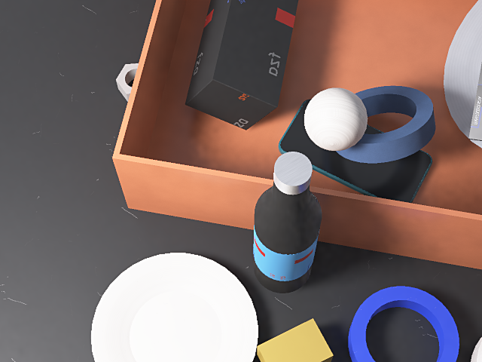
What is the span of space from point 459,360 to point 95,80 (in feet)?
1.64

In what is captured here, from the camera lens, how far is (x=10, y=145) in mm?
951

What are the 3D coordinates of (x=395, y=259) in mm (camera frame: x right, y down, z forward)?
(160, 81, 893)

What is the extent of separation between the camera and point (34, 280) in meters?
0.89

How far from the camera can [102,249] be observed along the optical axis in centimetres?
90.0

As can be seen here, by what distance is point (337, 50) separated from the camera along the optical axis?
99.7 cm

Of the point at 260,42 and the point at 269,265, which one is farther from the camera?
the point at 260,42

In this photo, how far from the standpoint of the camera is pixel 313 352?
820 mm

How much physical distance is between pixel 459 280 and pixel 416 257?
0.158 feet

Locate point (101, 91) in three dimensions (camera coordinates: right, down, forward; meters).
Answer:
(-0.158, -0.101, 0.979)

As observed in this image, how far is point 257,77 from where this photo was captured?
35.20 inches

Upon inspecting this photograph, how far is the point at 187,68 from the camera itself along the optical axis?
0.99 meters

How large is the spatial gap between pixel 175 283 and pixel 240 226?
0.09 metres

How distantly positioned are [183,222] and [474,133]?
0.31 meters

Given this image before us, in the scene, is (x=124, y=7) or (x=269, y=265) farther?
(x=124, y=7)

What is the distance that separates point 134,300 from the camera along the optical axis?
0.87 meters

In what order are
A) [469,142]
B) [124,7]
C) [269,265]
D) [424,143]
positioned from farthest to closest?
1. [124,7]
2. [469,142]
3. [424,143]
4. [269,265]
